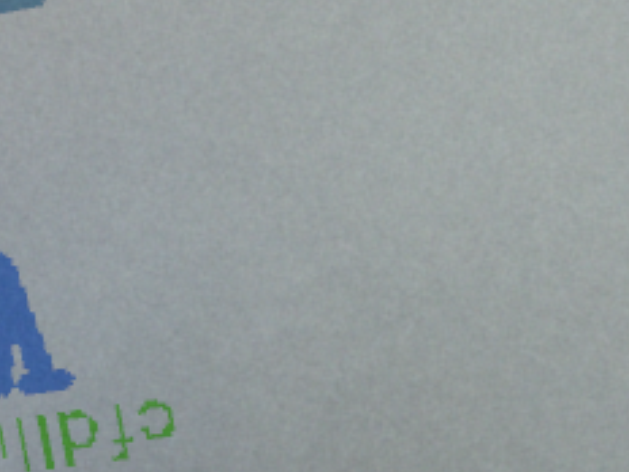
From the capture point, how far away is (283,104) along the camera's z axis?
5.34 inches

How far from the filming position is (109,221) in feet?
0.456

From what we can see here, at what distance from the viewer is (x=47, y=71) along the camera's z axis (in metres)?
0.138

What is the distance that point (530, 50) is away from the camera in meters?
0.132

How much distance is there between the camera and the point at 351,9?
0.440 ft

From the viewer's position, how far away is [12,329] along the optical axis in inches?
5.56
